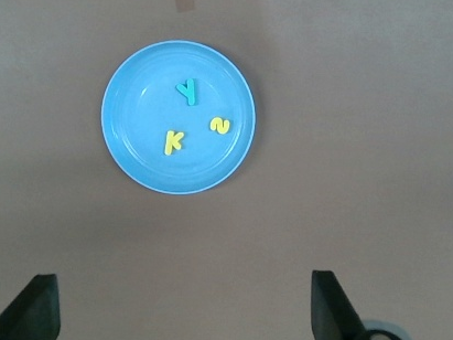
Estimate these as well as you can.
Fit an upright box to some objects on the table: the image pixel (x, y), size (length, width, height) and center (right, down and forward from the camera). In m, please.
blue plate: [179, 117], [0.193, 0.192, 0.020], [-0.062, -0.067, 0.555] m

